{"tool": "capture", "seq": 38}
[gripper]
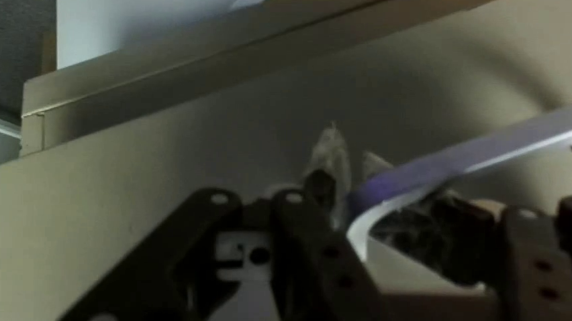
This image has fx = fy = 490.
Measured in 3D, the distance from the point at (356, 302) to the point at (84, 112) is 25 centimeters.
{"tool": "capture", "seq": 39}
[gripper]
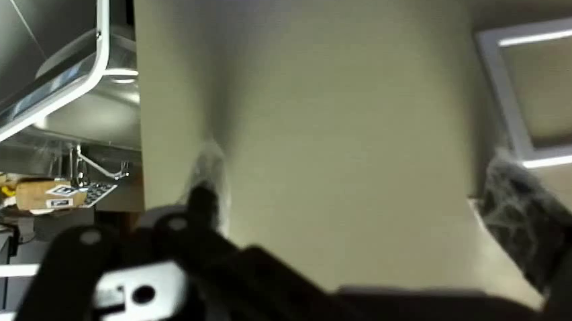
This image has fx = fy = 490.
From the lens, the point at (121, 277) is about 10 centimeters away.
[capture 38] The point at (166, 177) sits 19 centimeters from the camera.
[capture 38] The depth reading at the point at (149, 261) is 10 centimeters.
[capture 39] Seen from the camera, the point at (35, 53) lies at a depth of 110 centimeters.
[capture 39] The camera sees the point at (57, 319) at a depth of 9 centimeters.
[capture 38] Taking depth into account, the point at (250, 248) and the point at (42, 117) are 23 centimeters apart.
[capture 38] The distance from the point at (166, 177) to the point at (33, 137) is 14 centimeters.
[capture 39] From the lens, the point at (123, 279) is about 10 centimeters away.
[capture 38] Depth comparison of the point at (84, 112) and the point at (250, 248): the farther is the point at (84, 112).
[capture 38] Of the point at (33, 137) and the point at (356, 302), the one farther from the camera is the point at (33, 137).
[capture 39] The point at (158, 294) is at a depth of 11 centimeters.
